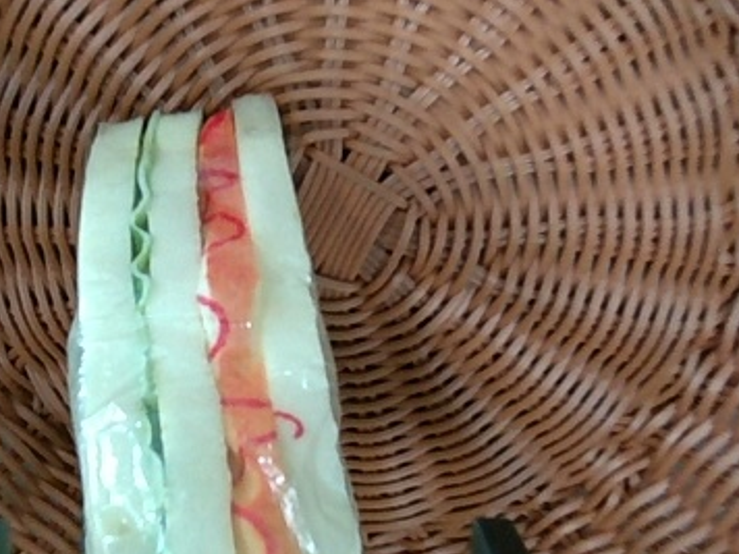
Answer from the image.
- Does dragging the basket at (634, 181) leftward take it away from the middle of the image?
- No
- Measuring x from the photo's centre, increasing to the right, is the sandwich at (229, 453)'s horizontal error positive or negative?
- Negative
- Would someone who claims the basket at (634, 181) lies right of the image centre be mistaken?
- No
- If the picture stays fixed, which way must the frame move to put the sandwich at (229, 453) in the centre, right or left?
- Left
